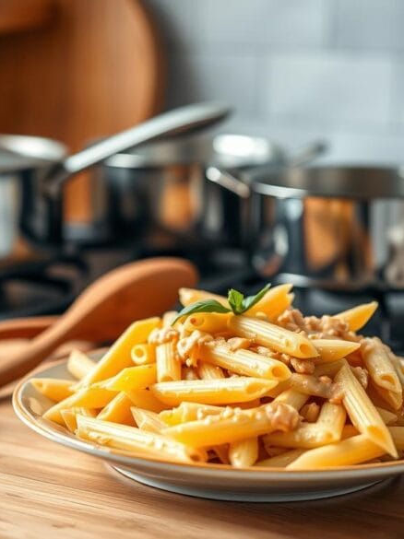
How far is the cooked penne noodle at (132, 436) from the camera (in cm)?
83.8
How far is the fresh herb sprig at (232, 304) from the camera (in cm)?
90.9
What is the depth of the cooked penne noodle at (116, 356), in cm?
95.1
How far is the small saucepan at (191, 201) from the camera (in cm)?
156.8
